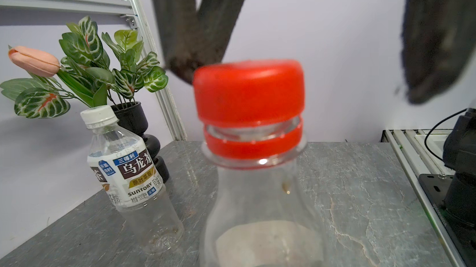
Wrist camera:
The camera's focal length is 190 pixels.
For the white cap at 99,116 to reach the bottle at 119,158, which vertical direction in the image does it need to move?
down
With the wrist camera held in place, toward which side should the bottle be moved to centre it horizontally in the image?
right
